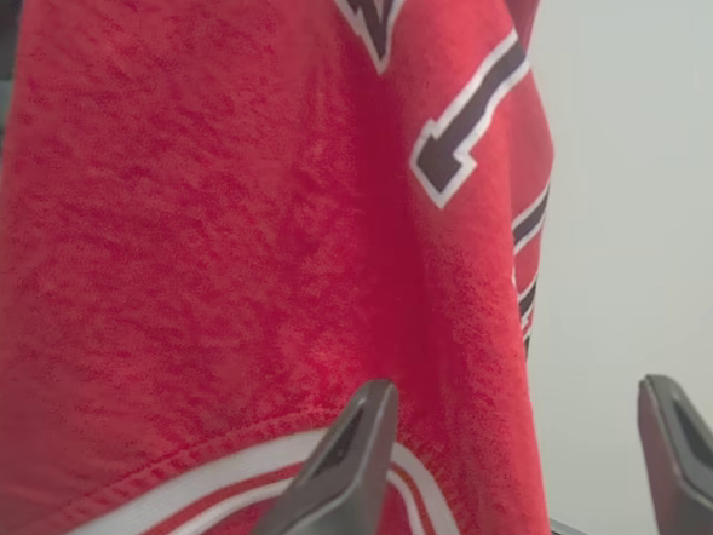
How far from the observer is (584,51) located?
0.669m

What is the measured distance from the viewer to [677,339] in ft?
2.111

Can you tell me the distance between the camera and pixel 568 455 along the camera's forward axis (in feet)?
2.545

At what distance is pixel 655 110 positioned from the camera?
621 mm

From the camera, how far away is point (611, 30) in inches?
25.24

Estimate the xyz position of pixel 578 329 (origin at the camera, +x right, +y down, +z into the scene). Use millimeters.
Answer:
(284, 82, 735)

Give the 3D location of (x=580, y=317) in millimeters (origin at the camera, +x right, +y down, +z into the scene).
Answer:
(285, 65, 729)

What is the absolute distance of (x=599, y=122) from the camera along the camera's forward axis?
670mm

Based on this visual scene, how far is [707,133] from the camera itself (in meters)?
0.584

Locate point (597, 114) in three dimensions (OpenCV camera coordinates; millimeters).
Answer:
(281, -184, 670)

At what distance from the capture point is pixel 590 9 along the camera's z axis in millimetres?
654

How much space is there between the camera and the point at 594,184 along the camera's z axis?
687mm
